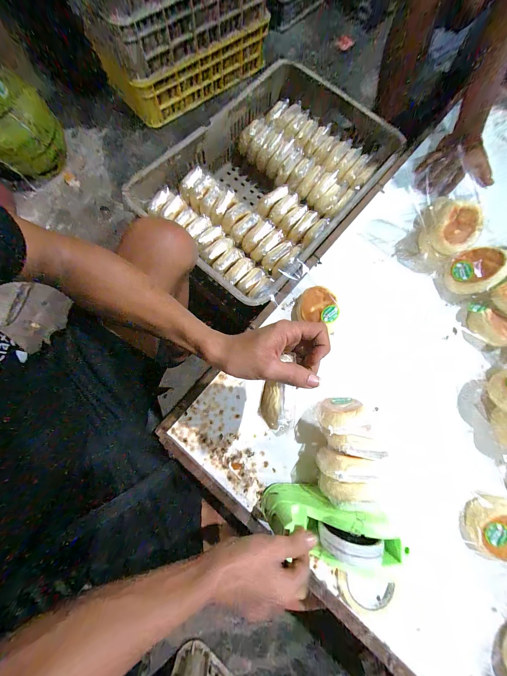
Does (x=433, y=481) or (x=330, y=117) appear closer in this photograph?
(x=433, y=481)

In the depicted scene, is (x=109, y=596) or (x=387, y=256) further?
(x=387, y=256)

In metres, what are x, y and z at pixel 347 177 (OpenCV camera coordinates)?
(0.262, -0.446, 0.631)

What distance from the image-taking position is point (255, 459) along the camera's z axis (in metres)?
0.423

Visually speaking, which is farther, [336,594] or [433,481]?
[433,481]

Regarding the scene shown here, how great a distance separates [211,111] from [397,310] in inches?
24.52

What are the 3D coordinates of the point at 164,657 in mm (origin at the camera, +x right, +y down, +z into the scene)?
(-212, 760, 540)

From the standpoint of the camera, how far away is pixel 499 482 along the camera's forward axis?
0.421 meters

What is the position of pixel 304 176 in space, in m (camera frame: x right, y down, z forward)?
(0.139, -0.436, 0.613)

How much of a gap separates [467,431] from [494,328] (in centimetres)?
20.7

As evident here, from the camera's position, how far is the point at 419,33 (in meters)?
0.428

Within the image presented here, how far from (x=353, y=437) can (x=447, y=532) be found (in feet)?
0.927

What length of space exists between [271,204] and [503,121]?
23.94 inches

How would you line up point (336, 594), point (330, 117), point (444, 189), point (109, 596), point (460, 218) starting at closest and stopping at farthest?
point (109, 596), point (336, 594), point (460, 218), point (444, 189), point (330, 117)

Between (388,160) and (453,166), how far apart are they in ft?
0.443

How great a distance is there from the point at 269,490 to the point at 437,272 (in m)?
0.535

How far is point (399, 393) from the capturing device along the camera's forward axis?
473mm

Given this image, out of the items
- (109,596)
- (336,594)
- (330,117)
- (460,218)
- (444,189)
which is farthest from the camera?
(330,117)

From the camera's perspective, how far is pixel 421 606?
1.258 feet

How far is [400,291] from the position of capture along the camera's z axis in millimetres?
489

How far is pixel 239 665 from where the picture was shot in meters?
0.567

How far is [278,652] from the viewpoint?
1.904ft

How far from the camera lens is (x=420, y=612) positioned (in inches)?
14.99
